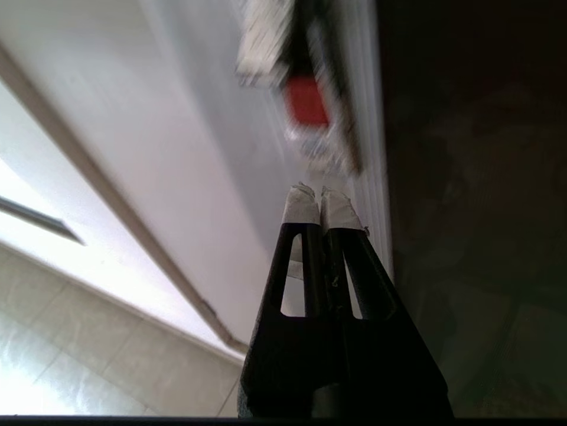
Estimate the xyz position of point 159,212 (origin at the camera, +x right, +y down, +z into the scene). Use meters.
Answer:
(-0.263, -0.001, 0.804)

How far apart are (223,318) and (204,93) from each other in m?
0.916

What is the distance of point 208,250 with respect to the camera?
823mm

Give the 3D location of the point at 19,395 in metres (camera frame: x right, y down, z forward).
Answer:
(-1.207, 0.831, 1.717)

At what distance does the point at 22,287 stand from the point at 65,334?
523 mm

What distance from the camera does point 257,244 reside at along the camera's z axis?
68.8 cm

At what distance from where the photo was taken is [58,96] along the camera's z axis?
64.0cm

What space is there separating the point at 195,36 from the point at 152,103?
17.3 centimetres

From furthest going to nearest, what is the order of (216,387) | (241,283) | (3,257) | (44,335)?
(3,257), (44,335), (216,387), (241,283)

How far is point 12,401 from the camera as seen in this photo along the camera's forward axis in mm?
1705

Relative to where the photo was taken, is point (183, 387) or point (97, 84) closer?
point (97, 84)

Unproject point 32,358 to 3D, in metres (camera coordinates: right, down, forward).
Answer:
(-1.213, 0.703, 1.820)

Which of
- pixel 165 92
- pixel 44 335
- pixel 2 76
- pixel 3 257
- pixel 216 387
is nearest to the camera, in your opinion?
pixel 165 92

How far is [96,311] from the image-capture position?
6.205 feet

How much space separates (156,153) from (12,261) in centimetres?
223.0

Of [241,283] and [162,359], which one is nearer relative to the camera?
[241,283]

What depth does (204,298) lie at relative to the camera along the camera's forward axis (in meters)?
1.161

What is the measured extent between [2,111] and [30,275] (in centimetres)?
182.4

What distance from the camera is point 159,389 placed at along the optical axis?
5.099 feet

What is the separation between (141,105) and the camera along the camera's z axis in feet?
1.773

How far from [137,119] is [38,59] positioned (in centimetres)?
18.1

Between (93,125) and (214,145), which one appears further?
(93,125)

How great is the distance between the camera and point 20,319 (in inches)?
78.33
